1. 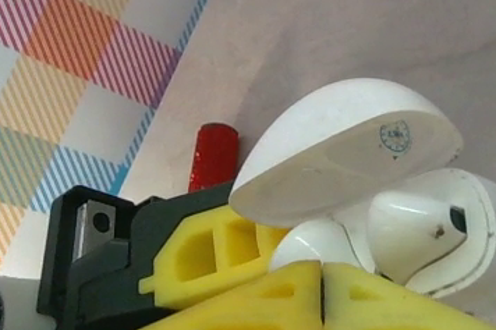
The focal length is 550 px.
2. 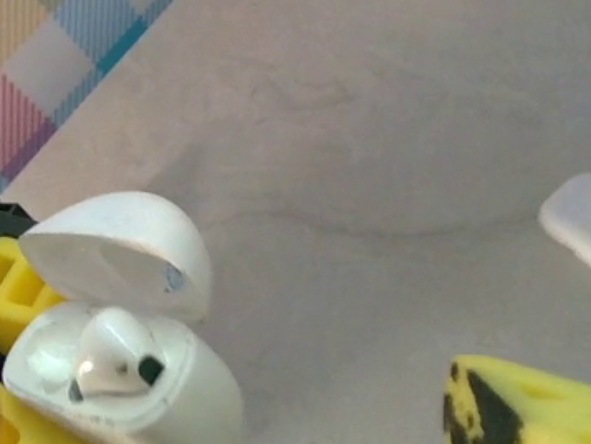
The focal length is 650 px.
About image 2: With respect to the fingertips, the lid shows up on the left side of the frame.
